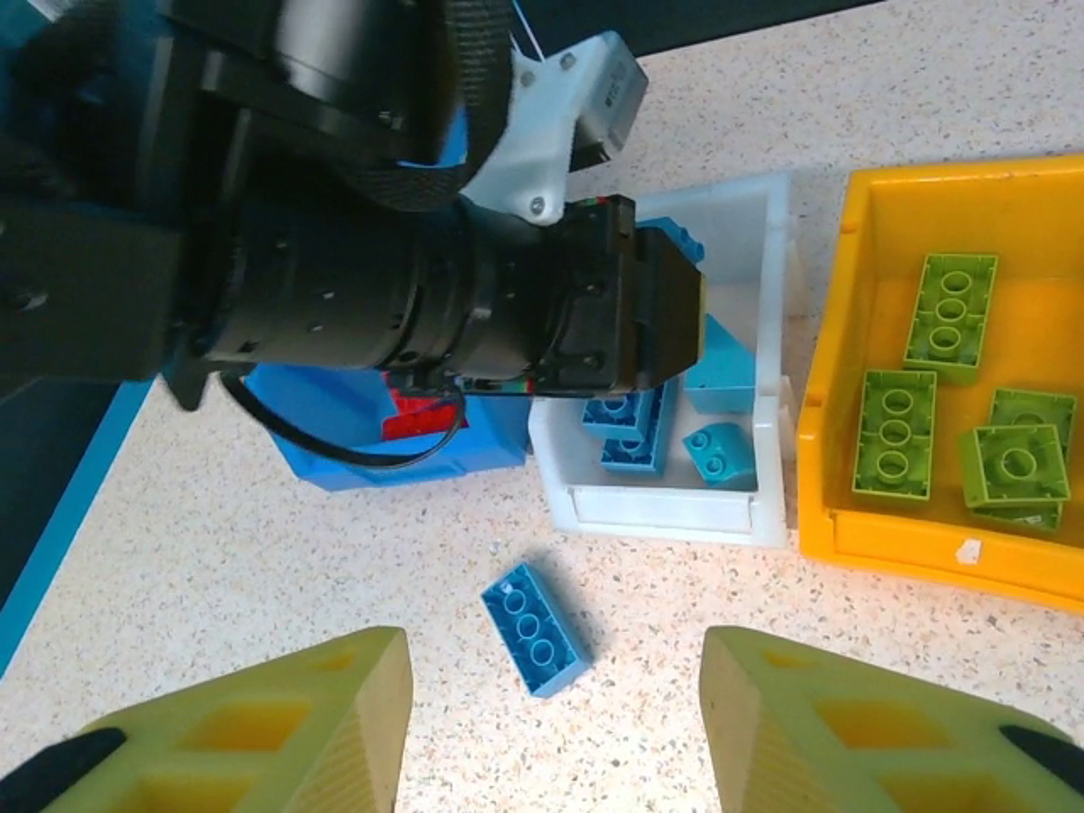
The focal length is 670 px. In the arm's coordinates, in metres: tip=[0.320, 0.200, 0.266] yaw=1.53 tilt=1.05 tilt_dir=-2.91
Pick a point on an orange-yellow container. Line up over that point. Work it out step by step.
Orange-yellow container: at (830, 424)
Spot straight below the gripper: (801, 753)
Error right in the picture ≈ 0.043 m
Error up in the picture ≈ 0.121 m
Picture right, in the arm's axes = (cos(yaw), sin(yaw)) = (cos(1.53), sin(1.53)) = (0.041, 0.999)
Picture up, in the arm's axes = (-sin(yaw), cos(yaw)) = (-0.999, 0.041)
Move = error right · picture right + error up · picture up = 0.043 · (0.041, 0.999) + 0.121 · (-0.999, 0.041) = (-0.119, 0.048) m
New position = tip + move = (0.320, 0.200) + (-0.119, 0.048) = (0.201, 0.248) m
Length of the move = √((-0.119)² + 0.048²) = 0.128 m
Lined up already (within 0.02 m)? 0.128 ≥ 0.02, so no
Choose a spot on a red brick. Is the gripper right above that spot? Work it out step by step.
Red brick: at (420, 412)
Spot straight below the gripper: (801, 753)
Error right in the picture ≈ -0.202 m
Error up in the picture ≈ 0.210 m
Picture right, in the arm's axes = (cos(yaw), sin(yaw)) = (cos(1.53), sin(1.53)) = (0.041, 0.999)
Picture up, in the arm's axes = (-sin(yaw), cos(yaw)) = (-0.999, 0.041)
Move = error right · picture right + error up · picture up = -0.202 · (0.041, 0.999) + 0.210 · (-0.999, 0.041) = (-0.218, -0.193) m
New position = tip + move = (0.320, 0.200) + (-0.218, -0.193) = (0.102, 0.007) m
Length of the move = √((-0.218)² + (-0.193)²) = 0.291 m
Lined up (within 0.02 m)? 0.291 ≥ 0.02, so no
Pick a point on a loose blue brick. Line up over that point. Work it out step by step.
Loose blue brick: at (536, 630)
Spot straight below the gripper: (801, 753)
Error right in the picture ≈ -0.124 m
Error up in the picture ≈ 0.063 m
Picture right, in the arm's axes = (cos(yaw), sin(yaw)) = (cos(1.53), sin(1.53)) = (0.041, 0.999)
Picture up, in the arm's axes = (-sin(yaw), cos(yaw)) = (-0.999, 0.041)
Move = error right · picture right + error up · picture up = -0.124 · (0.041, 0.999) + 0.063 · (-0.999, 0.041) = (-0.068, -0.121) m
New position = tip + move = (0.320, 0.200) + (-0.068, -0.121) = (0.252, 0.079) m
Length of the move = √((-0.068)² + (-0.121)²) = 0.139 m
Lined up already (within 0.02 m)? 0.139 ≥ 0.02, so no
